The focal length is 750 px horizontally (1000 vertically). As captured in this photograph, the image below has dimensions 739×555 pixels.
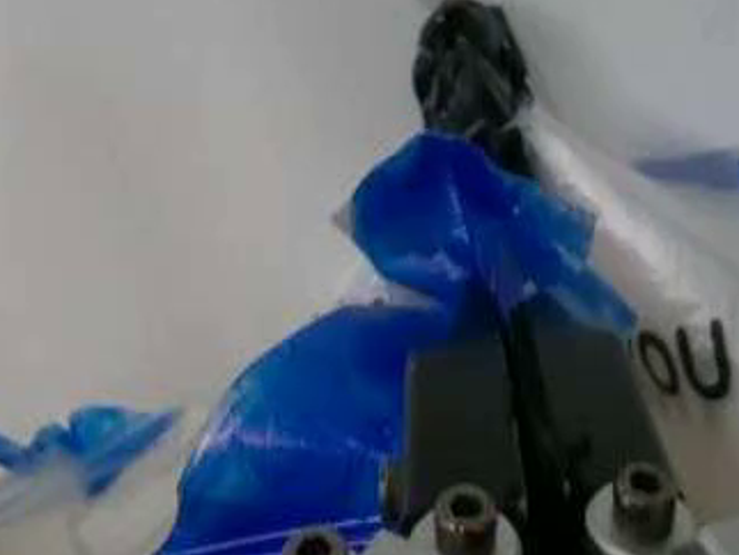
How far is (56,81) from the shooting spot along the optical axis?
22.38 inches

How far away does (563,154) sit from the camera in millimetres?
385

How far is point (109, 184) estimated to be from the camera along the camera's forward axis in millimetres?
584

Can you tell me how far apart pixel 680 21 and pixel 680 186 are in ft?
0.215

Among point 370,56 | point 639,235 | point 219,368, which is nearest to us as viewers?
point 639,235

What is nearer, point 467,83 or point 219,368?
point 467,83

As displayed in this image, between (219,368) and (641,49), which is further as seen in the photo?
(219,368)

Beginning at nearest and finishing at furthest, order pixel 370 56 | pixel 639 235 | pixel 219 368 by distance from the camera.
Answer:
1. pixel 639 235
2. pixel 370 56
3. pixel 219 368

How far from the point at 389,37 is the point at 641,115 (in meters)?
0.151

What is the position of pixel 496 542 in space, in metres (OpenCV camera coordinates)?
(0.015, 0.024, 0.087)

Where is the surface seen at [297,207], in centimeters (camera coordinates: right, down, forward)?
(-4.9, -3.6, 52.1)

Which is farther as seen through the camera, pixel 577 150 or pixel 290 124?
pixel 290 124

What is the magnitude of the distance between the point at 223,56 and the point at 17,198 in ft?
0.775

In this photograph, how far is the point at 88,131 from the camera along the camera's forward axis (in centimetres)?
57.3

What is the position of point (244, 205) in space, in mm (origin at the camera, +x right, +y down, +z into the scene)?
(-87, -38, 538)

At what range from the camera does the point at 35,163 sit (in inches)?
23.90

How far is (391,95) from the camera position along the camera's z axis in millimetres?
463

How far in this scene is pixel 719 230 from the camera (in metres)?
0.353

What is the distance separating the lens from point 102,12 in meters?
0.531

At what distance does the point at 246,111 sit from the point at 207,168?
0.168 feet

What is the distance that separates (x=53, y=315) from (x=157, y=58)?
0.231 m

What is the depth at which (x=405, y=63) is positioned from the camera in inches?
17.80

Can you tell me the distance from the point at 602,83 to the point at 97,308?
43.4 centimetres
